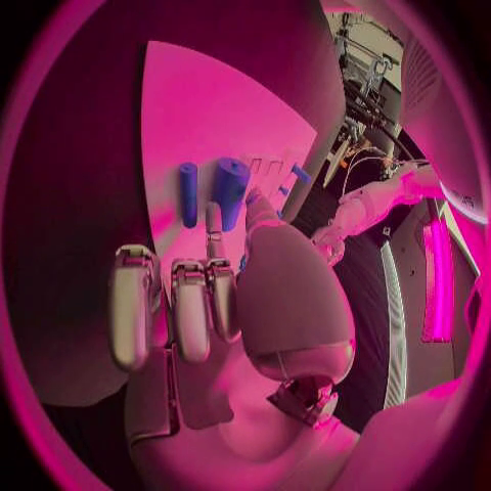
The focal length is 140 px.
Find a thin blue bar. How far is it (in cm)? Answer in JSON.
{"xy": [188, 192], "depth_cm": 10.4}
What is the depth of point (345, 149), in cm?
109.9
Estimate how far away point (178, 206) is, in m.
0.123
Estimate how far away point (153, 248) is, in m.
0.126
